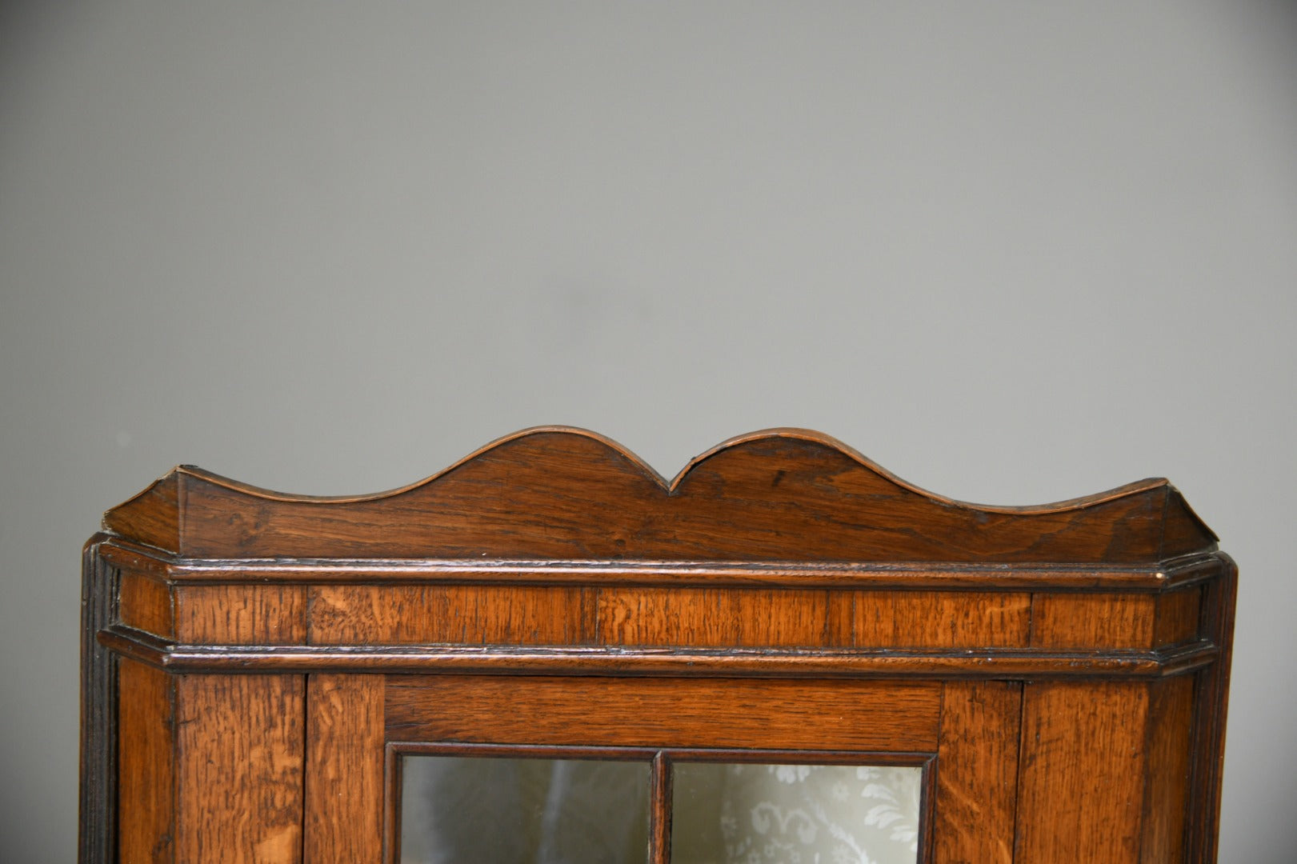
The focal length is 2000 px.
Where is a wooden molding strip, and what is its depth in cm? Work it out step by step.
Location: (651, 574)
Endpoints: (99, 550), (1227, 566)
Span in pixels = sqrt((1227 - 99)^2 + (566 - 550)^2) = 1128 px
Actual span ≈ 65.9 cm
Depth = focal length * actual span / span in pixels = 2000 * 65.9 / 1128 = 116.8 cm
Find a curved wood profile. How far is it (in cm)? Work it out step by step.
Location: (657, 513)
Endpoints: (112, 513), (1209, 536)
Span in pixels = sqrt((1209 - 112)^2 + (536 - 513)^2) = 1097 px
Actual span ≈ 64.1 cm
Depth = focal length * actual span / span in pixels = 2000 * 64.1 / 1097 = 116.9 cm
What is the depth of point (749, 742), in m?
1.190
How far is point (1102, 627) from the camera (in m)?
1.180
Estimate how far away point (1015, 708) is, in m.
1.182
